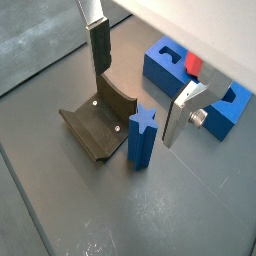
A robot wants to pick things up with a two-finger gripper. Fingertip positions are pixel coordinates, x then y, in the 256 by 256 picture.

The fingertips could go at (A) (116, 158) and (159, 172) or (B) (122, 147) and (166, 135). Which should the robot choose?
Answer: B

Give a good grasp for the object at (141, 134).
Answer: [[122, 128], [161, 137]]

